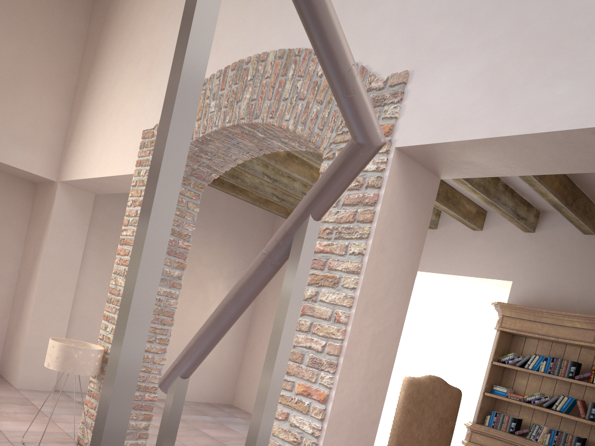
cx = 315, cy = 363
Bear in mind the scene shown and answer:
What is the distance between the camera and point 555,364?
14.4 ft

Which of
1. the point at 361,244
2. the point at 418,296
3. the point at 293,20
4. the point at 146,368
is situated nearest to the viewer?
the point at 361,244

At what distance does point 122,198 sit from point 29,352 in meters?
2.02

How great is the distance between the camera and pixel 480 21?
2.11m

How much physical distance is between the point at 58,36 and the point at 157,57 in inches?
75.3

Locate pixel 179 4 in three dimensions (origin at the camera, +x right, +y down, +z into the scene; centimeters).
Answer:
(-103, -274, 402)

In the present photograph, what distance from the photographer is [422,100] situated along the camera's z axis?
7.44 feet

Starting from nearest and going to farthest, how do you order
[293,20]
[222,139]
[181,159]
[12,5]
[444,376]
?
1. [181,159]
2. [293,20]
3. [222,139]
4. [12,5]
5. [444,376]

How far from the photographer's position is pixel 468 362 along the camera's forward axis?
27.5 feet

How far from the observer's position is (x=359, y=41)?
2585mm

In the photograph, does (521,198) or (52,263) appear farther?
(52,263)

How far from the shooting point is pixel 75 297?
5925 mm

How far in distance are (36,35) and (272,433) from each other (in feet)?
16.5

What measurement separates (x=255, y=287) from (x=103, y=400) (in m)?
0.44

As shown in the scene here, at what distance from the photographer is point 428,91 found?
7.39 ft

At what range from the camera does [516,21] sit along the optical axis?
6.56ft

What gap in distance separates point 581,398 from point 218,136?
3473mm

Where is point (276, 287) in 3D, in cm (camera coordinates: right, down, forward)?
(-55, -107, 736)

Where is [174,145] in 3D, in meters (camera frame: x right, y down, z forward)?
(-0.17, -0.26, 0.63)

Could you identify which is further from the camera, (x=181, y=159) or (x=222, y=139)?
(x=222, y=139)

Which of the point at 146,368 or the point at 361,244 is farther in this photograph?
the point at 146,368

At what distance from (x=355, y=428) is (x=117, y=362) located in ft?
6.58

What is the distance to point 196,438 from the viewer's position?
5.36 meters
